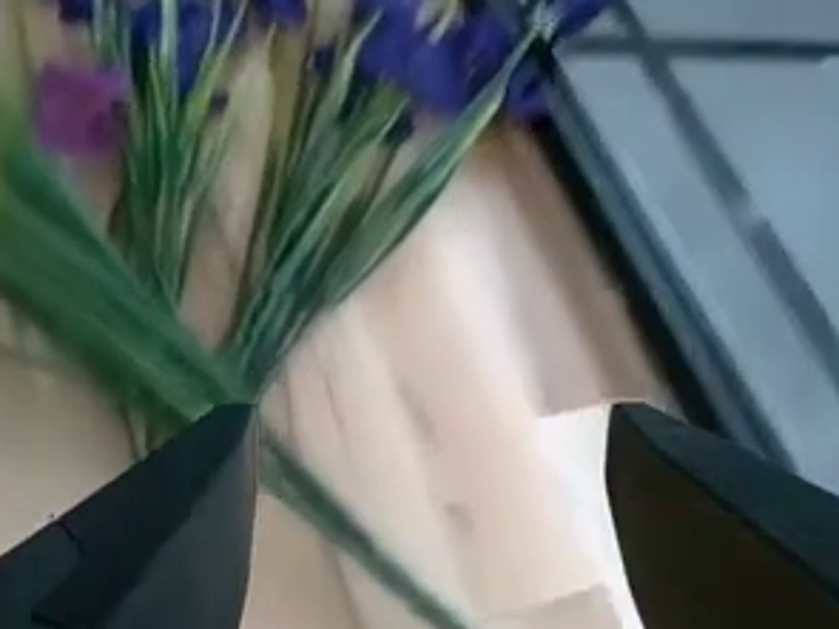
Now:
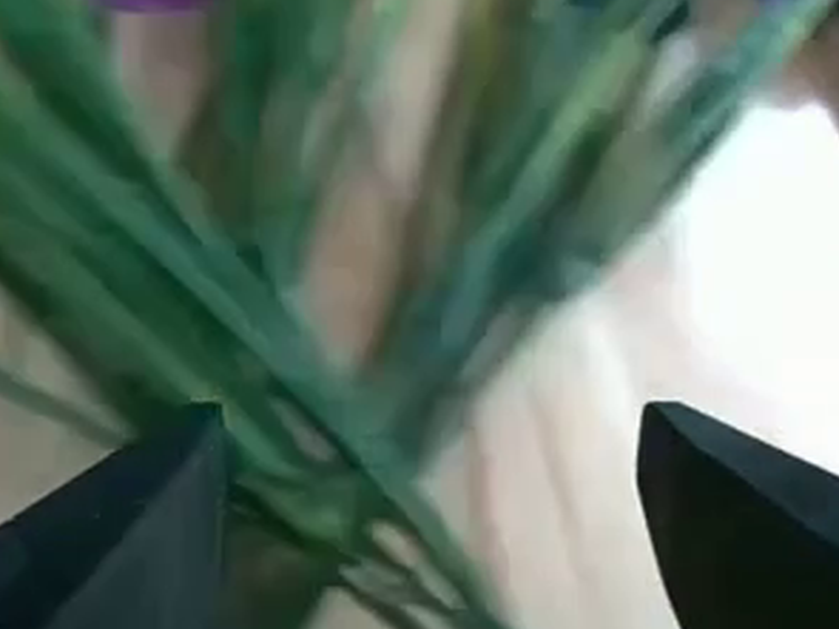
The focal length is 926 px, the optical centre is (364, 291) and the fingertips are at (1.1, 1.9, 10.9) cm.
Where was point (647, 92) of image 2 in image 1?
[385, 178]
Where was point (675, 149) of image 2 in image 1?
[402, 212]
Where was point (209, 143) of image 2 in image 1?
[121, 223]
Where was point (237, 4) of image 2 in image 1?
[135, 147]
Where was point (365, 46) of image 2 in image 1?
[212, 166]
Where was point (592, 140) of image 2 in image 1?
[354, 209]
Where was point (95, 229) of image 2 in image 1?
[72, 277]
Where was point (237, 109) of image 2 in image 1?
[139, 206]
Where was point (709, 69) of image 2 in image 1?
[420, 166]
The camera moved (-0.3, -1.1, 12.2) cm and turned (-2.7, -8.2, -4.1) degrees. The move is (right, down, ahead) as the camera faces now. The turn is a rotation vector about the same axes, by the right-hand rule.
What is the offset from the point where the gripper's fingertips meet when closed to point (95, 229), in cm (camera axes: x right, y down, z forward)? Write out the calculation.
In image 1: (72, 277)
Lens distortion: small
With the camera's turn undone = (72, 277) rotated by (2.7, 8.2, 4.1) degrees = (215, 219)
Disparity in x = 215 − 95 = 120 px
Pixels from centre = 215 − 364 = -149 px
Depth = (focal length × move right − pixels from centre × move ahead) ÷ disparity = (926 × (-0.3) − (-149) × 12.2) ÷ 120 = (-277.8 − (-1817.8)) ÷ 120 = 1540 ÷ 120 = 12.8 cm
Right of the camera = (x − centre x) × depth ÷ focal length = (95 − 364) × 12.8 ÷ 926 = -3.7 cm
Down from the camera = (y − centre y) × depth ÷ focal length = (229 − 291) × 12.8 ÷ 926 = -0.9 cm
From the fingertips = (right, down, depth) − fingertips = (-3.7, -0.9, 12.8) − (1.1, 1.9, 10.9) = (-4.8, -2.8, 1.9) cm
If I closed now, would that point be between the fingertips? no
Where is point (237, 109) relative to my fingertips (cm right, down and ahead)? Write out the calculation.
In image 1: (139, 206)
Lens distortion: small
With the camera's turn undone = (139, 206) rotated by (2.7, 8.2, 4.1) degrees = (283, 153)
Disparity in x = 283 − 237 = 46 px
Pixels from centre = 283 − 364 = -81 px
Depth = (focal length × move right − pixels from centre × move ahead) ÷ disparity = (926 × (-0.3) − (-81) × 12.2) ÷ 46 = (-277.8 − (-988.2)) ÷ 46 = 710.4 ÷ 46 = 15.4 cm
Right of the camera = (x − centre x) × depth ÷ focal length = (237 − 364) × 15.4 ÷ 926 = -2.1 cm
Down from the camera = (y − centre y) × depth ÷ focal length = (109 − 291) × 15.4 ÷ 926 = -3.0 cm
From the fingertips = (right, down, depth) − fingertips = (-2.1, -3.0, 15.4) − (1.1, 1.9, 10.9) = (-3.2, -4.9, 4.5) cm
If I closed now, would that point be between the fingertips? no
